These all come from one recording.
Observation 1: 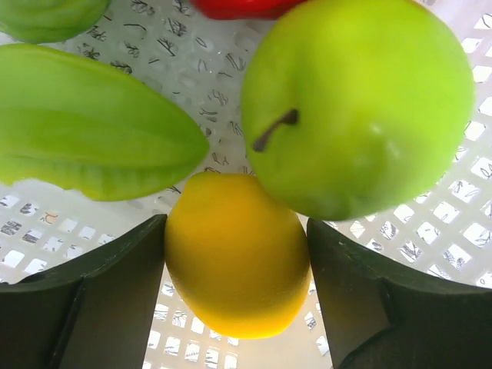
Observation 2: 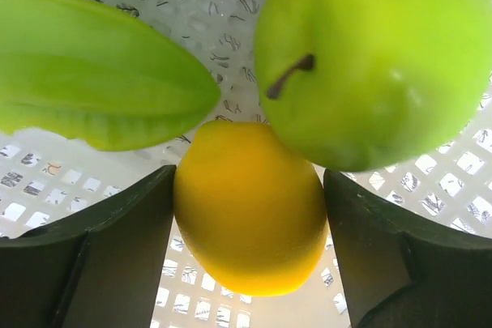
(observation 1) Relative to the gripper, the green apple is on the right.
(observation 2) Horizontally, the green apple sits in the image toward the right.
